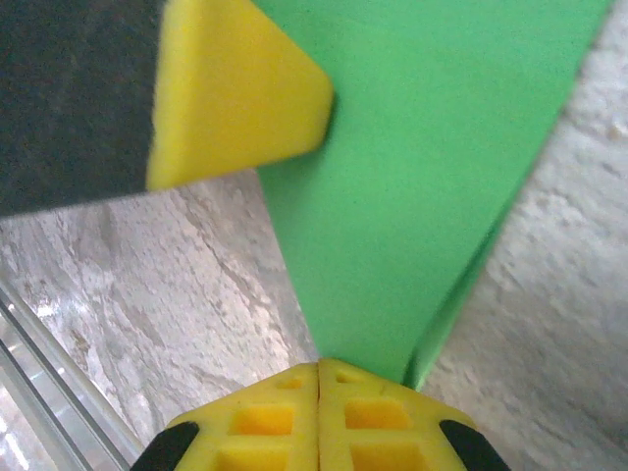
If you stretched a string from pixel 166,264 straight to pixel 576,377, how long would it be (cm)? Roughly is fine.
approximately 12 cm
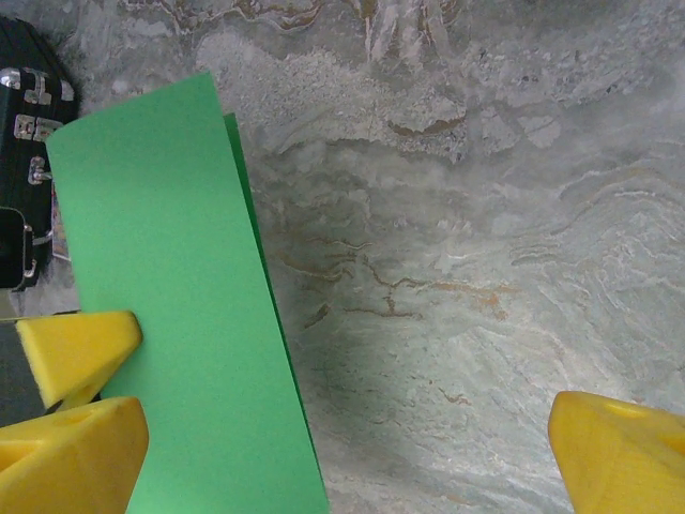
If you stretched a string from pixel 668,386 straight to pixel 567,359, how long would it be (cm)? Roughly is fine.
approximately 3 cm
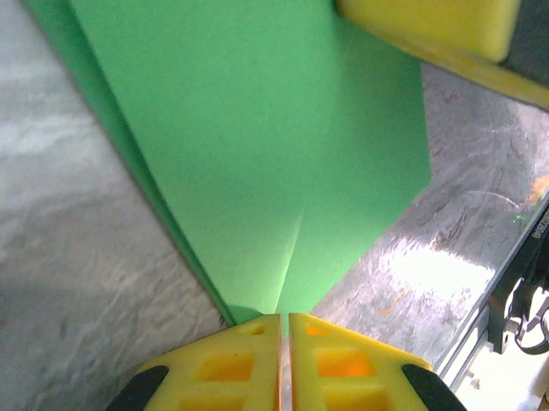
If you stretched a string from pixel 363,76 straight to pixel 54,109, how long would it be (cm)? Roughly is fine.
approximately 8 cm
